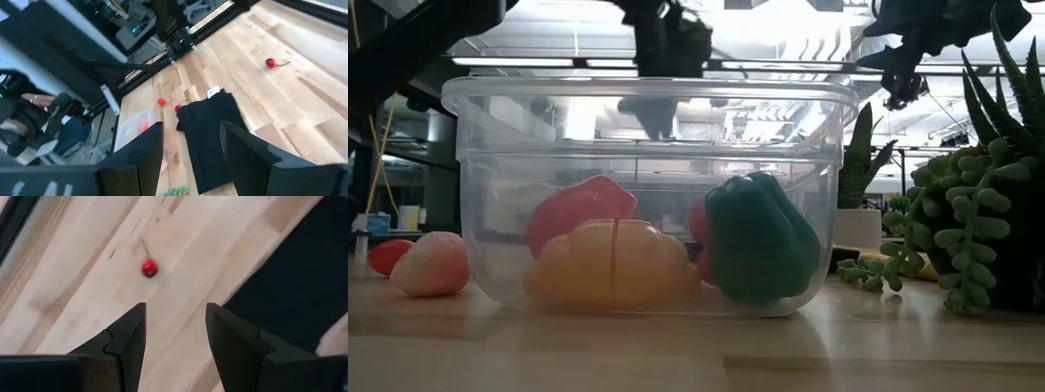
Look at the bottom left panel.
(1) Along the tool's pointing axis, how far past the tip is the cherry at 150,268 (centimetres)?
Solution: 15.7
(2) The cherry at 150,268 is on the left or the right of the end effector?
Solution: left
